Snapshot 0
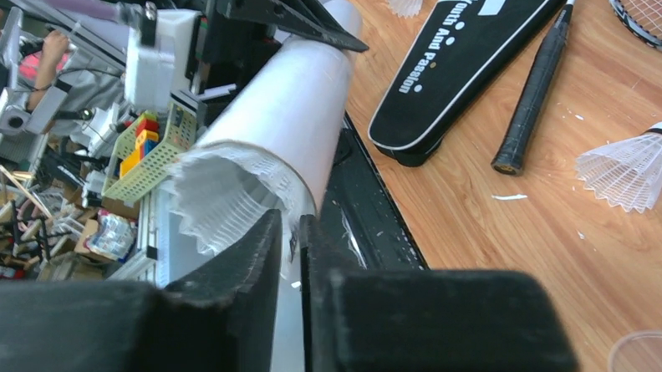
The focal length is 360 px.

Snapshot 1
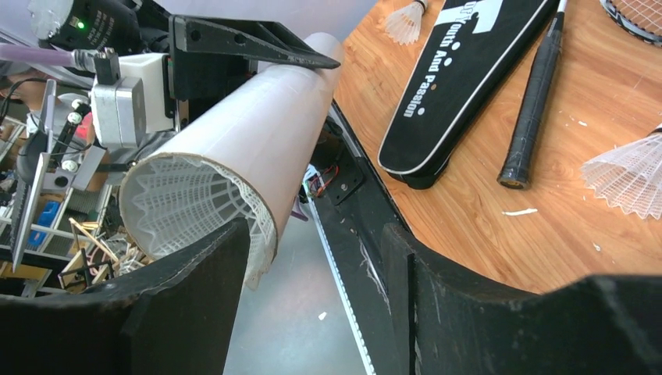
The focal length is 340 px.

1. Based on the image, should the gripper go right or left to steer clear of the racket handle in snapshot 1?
left
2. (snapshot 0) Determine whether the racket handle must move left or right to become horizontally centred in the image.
left
